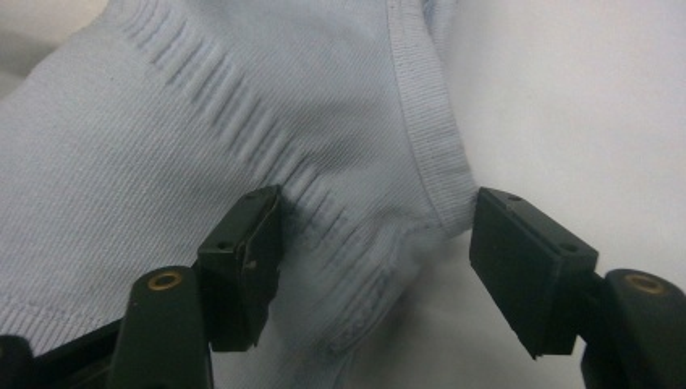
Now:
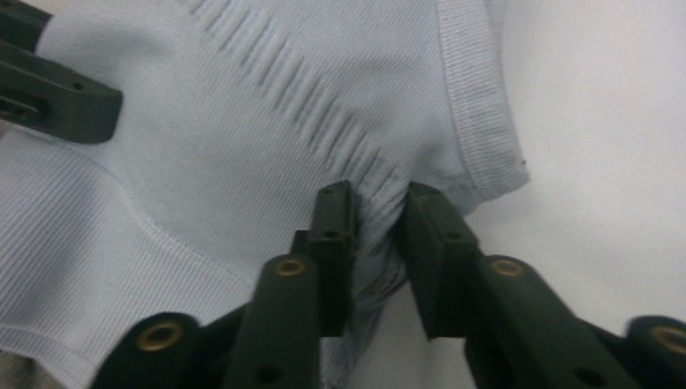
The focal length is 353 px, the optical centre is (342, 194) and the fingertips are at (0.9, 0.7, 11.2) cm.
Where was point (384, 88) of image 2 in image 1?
[342, 130]
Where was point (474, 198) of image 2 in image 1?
[440, 236]
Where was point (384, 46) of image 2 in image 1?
[343, 88]
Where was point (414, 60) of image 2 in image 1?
[374, 103]
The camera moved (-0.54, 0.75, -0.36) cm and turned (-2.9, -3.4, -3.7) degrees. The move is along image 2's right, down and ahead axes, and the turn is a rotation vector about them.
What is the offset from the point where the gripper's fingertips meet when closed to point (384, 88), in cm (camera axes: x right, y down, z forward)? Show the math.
Match in image 1: (342, 130)
Lens distortion: small
Without the rotation = (342, 130) rotated by (2.9, 3.4, 3.7) degrees = (368, 112)
Disparity in y = 112 − 88 = 24 px
Pixels from centre = 112 − 194 = -82 px
Depth = (focal length × move down − pixels from centre × move ahead) ÷ disparity = (353 × 0.75 − (-82) × (-0.36)) ÷ 24 = (264.75 − 29.52) ÷ 24 = 235.23 ÷ 24 = 9.8 cm
Right of the camera = (x − centre x) × depth ÷ focal length = (384 − 342) × 9.8 ÷ 353 = 1.2 cm
Down from the camera = (y − centre y) × depth ÷ focal length = (88 − 194) × 9.8 ÷ 353 = -2.9 cm
From the fingertips = (right, down, depth) − fingertips = (1.2, -2.9, 9.8) − (0.9, 0.7, 11.2) = (0.3, -3.6, -1.4) cm
Would closing now pinch that exact spot? no
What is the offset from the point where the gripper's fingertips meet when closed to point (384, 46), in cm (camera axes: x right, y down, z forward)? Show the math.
Match in image 1: (343, 88)
Lens distortion: small
Without the rotation = (343, 88) rotated by (2.9, 3.4, 3.7) degrees = (372, 69)
Disparity in y = 69 − 46 = 23 px
Pixels from centre = 69 − 194 = -125 px
Depth = (focal length × move down − pixels from centre × move ahead) ÷ disparity = (353 × 0.75 − (-125) × (-0.36)) ÷ 23 = (264.75 − 45) ÷ 23 = 219.75 ÷ 23 = 9.6 cm
Right of the camera = (x − centre x) × depth ÷ focal length = (384 − 342) × 9.6 ÷ 353 = 1.1 cm
Down from the camera = (y − centre y) × depth ÷ focal length = (46 − 194) × 9.6 ÷ 353 = -4.0 cm
From the fingertips = (right, down, depth) − fingertips = (1.1, -4.0, 9.6) − (0.9, 0.7, 11.2) = (0.2, -4.7, -1.6) cm
Would closing now pinch that exact spot? no
